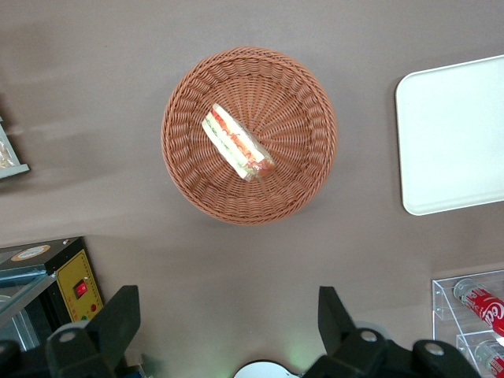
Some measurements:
**Question:** In the eye-in-hand camera, how far vertically is the round reddish-brown basket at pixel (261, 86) from the gripper's approach line? Measure in cm.
**Answer:** Moving 17.3cm up aligns it.

**Question:** Say whether the arm needs to shift left or right to align with the round reddish-brown basket.
**Answer:** Going by the photo, right.

**Question:** How far forward along the approach axis does the round reddish-brown basket sit relative to the gripper's fingertips? Measure in cm.
**Answer:** The round reddish-brown basket is 39.6cm ahead.

